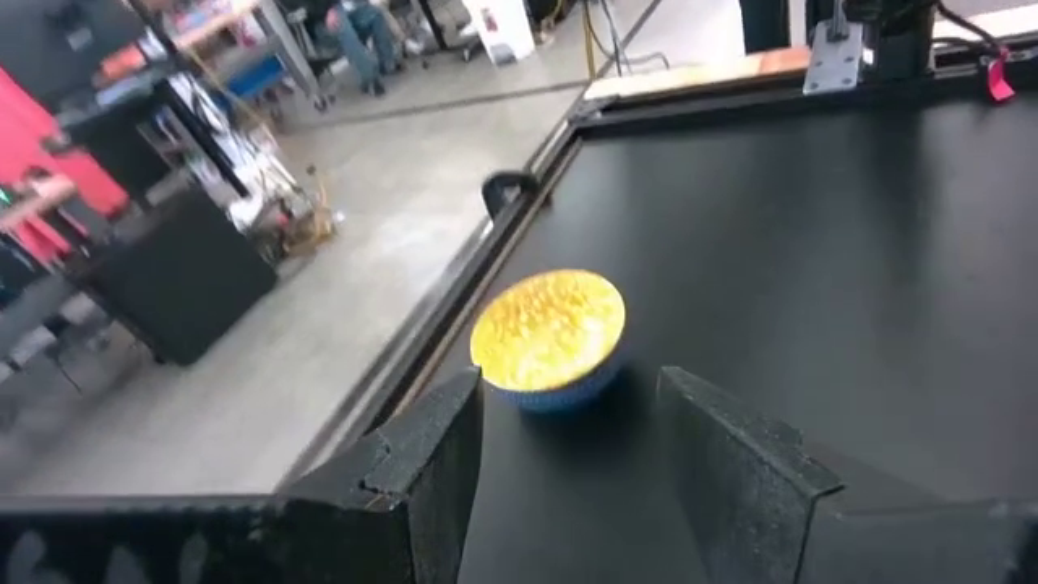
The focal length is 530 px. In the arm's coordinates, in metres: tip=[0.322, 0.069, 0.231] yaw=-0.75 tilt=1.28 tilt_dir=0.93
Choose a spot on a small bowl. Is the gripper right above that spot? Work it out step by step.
Small bowl: pixel (549, 325)
Going straight down, the gripper lands: below the picture
Error right in the picture ≈ -0.058 m
Error up in the picture ≈ 0.265 m
Picture right, in the arm's axes = (cos(yaw), sin(yaw)) = (cos(-0.75), sin(-0.75)) = (0.732, -0.682)
Picture up, in the arm's axes = (-sin(yaw), cos(yaw)) = (0.682, 0.732)
Move = error right × picture right + error up × picture up = -0.058 × (0.732, -0.682) + 0.265 × (0.682, 0.732) = (0.138, 0.234) m
New position = tip + move = (0.322, 0.069) + (0.138, 0.234) = (0.460, 0.303) m
Length of the move = √(0.138² + 0.234²) = 0.272 m
Lined up (within 0.02 m)? 0.272 ≥ 0.02, so no
